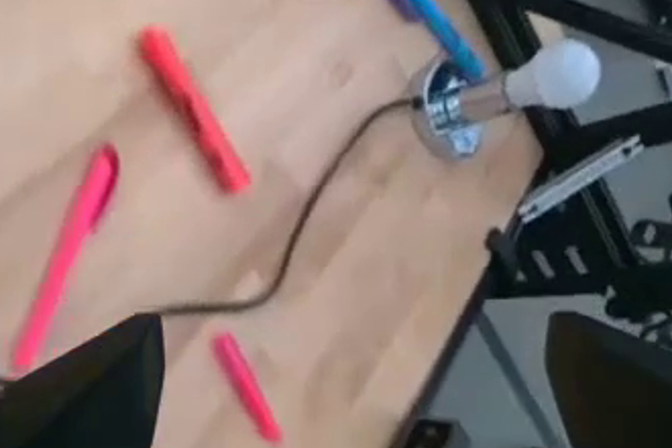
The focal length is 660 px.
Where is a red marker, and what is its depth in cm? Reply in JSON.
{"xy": [163, 60], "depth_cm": 43.0}
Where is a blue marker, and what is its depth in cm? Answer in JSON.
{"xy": [440, 25], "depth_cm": 65.7}
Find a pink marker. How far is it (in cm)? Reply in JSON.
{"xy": [231, 357], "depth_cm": 43.9}
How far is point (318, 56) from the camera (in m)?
0.55
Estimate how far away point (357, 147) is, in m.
0.56
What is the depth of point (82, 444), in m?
0.07
